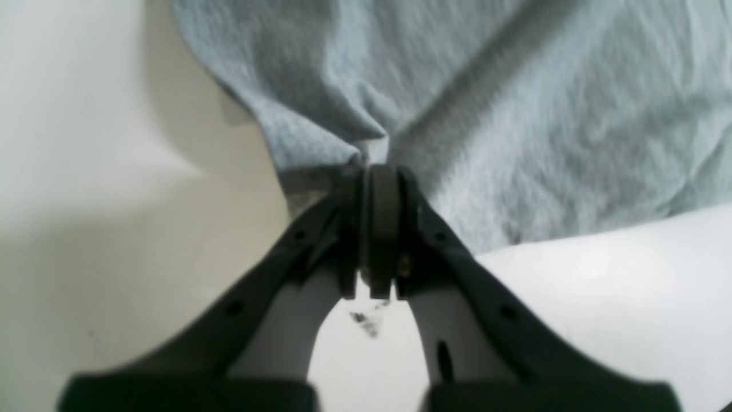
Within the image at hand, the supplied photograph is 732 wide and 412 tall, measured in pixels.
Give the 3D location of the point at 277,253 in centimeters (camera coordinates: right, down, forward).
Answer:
(-2.4, 1.1, 7.8)

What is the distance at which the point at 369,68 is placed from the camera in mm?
143

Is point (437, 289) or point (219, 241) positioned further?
point (219, 241)

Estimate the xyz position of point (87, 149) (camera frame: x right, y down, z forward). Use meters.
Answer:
(-0.124, -0.026, 0.134)

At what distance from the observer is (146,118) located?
0.451 ft

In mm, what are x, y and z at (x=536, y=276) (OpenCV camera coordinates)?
(82, 33, 154)

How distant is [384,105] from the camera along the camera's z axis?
0.466 ft

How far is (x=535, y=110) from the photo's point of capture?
0.485 feet

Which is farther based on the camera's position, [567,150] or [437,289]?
[567,150]

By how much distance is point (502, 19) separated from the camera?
5.98 inches

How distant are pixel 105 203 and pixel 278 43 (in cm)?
10.3

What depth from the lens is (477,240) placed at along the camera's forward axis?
0.146 metres

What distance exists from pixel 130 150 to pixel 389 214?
4.83 inches

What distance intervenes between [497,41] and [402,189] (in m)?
0.101

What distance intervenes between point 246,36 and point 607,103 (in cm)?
17.6

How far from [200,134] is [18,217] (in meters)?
0.083

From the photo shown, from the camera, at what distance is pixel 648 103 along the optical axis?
6.07 inches

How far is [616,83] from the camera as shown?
6.08 inches

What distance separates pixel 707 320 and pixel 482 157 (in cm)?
15.4

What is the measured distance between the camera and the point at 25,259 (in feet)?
0.423

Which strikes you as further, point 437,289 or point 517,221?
point 517,221
